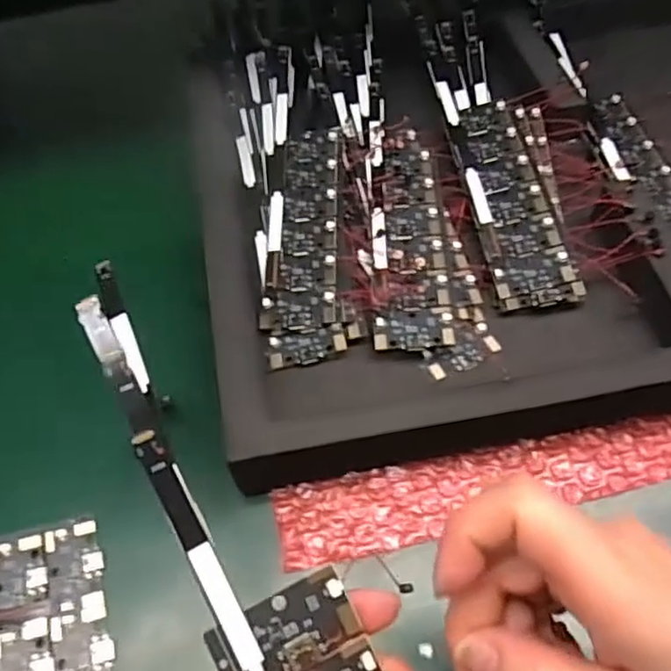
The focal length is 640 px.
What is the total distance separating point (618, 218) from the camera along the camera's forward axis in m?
0.321

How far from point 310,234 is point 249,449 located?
0.124 meters

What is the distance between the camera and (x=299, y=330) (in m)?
0.303

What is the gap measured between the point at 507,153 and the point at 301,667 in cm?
28.1

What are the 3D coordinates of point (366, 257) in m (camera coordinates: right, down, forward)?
(0.016, -0.039, 0.321)

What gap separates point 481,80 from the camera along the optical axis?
1.282ft

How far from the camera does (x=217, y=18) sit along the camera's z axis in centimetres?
41.9

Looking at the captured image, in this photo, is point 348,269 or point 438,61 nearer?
point 348,269

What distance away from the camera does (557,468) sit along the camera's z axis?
28.4 cm

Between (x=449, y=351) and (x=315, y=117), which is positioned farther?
(x=315, y=117)

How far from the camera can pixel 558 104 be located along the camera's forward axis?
37.3cm

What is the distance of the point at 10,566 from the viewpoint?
0.268 metres

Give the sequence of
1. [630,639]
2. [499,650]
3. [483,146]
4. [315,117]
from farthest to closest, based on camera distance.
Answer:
[315,117] > [483,146] > [499,650] > [630,639]

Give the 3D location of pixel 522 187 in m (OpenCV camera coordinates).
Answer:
(0.099, -0.078, 0.341)

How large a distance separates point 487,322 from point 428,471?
0.254 feet

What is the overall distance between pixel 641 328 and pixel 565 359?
0.042 m

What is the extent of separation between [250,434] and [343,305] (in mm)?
83

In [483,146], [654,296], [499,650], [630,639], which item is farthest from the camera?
[483,146]

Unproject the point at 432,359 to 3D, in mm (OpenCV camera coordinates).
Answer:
(46, 11, 302)

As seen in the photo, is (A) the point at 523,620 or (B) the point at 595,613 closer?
(B) the point at 595,613

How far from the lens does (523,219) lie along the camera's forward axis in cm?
33.1

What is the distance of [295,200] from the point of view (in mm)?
346

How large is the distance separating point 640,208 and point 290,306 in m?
0.179
